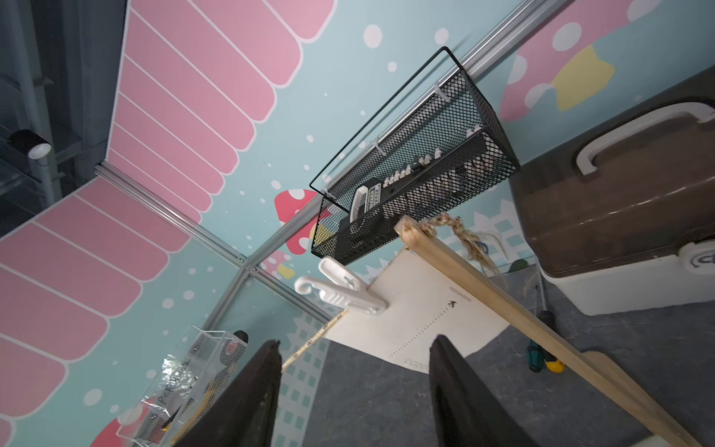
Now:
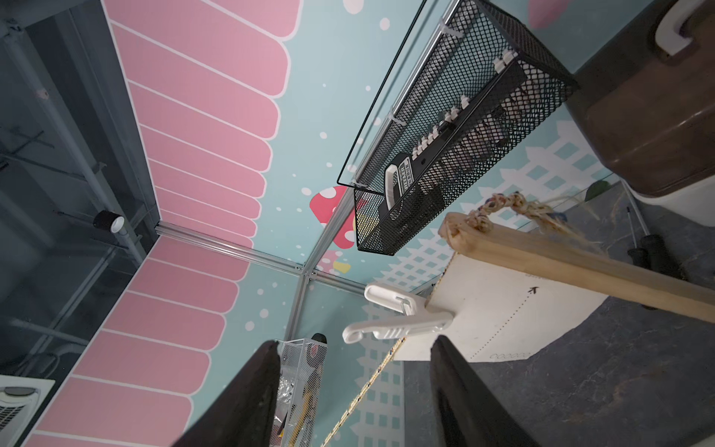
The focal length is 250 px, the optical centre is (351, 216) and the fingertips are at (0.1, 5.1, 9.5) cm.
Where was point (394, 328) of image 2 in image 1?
[338, 294]
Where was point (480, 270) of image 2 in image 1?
[418, 269]
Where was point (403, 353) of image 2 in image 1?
[335, 332]
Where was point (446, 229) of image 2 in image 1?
[401, 224]
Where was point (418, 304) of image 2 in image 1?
[361, 286]
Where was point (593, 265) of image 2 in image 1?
[495, 292]
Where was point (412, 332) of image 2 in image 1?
[351, 304]
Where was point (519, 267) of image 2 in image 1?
[446, 271]
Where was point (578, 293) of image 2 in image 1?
[484, 318]
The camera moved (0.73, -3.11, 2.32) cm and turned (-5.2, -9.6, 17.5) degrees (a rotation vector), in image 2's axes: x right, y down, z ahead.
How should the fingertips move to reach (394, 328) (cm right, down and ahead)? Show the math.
Same point in image 1: (338, 294)
Lens distortion: small
Corrected for the turn = (338, 294) rotated by (5.2, 9.6, -17.5) degrees = (400, 265)
Shift in y = 265 − 328 = -63 px
Pixels from centre = 265 − 216 = 49 px
Depth = (focal length × move down − pixels from centre × move ahead) / shift = (250 × (-3.11) − 49 × 2.32) / (-63) = (-777.5 − 113.68) / (-63) = -891.18 / (-63) = 14.1 cm
Right of the camera ≈ 2.4 cm
Down from the camera ≈ 5.9 cm
From the fingertips = (right, down, depth) − fingertips = (2.4, 5.9, 14.1) − (0.1, 5.1, 9.5) = (2.3, 0.8, 4.6) cm
Is that point where the fingertips would close? no
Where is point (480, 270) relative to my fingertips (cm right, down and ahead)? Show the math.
Same point in image 1: (418, 269)
Lens distortion: small
Corrected for the turn = (418, 269) rotated by (5.2, 9.6, -17.5) degrees = (474, 218)
Shift in y = 218 − 270 = -52 px
Pixels from centre = 218 − 216 = 2 px
Depth = (focal length × move down − pixels from centre × move ahead) / shift = (250 × (-3.11) − 2 × 2.32) / (-52) = (-777.5 − 4.64) / (-52) = -782.14 / (-52) = 15.0 cm
Right of the camera ≈ 7.7 cm
Down from the camera ≈ 3.1 cm
From the fingertips = (right, down, depth) − fingertips = (7.7, 3.1, 15.0) − (0.1, 5.1, 9.5) = (7.6, -2.0, 5.5) cm
Is that point where the fingertips would close? no
